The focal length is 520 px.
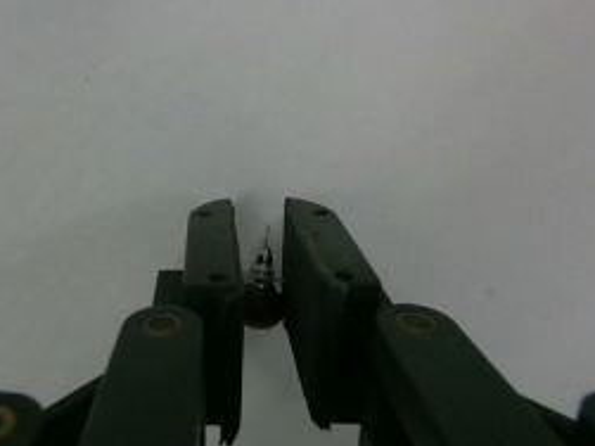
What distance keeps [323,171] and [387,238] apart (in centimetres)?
2.3

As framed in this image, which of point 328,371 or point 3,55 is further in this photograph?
point 3,55

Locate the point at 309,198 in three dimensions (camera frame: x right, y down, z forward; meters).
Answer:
(0.002, -0.006, 0.128)

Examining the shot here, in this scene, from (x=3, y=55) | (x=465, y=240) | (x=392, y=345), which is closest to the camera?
(x=392, y=345)

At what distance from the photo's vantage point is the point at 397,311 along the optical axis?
7.7 centimetres

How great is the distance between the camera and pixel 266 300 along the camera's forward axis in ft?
0.32

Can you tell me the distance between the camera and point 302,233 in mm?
91

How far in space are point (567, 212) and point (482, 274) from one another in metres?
0.03

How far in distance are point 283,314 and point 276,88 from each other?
5.6 cm

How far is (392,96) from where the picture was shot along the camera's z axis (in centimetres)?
13.0

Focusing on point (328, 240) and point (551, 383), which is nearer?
point (328, 240)

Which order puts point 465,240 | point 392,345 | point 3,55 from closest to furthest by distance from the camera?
point 392,345 < point 3,55 < point 465,240

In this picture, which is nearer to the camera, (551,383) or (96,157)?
(96,157)

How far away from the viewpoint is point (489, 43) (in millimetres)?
132

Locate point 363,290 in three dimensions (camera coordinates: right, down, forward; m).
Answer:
(0.009, 0.010, 0.076)

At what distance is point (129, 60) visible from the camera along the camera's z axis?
0.388 feet

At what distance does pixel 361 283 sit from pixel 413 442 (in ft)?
0.07

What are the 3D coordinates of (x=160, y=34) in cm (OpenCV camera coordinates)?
(-3.3, -4.5, 11.9)

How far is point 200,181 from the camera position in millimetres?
124

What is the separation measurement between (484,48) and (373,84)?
0.094ft

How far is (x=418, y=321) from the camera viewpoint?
7.6 centimetres

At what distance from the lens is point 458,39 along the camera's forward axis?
0.13 metres

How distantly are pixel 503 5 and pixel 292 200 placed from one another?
70 mm
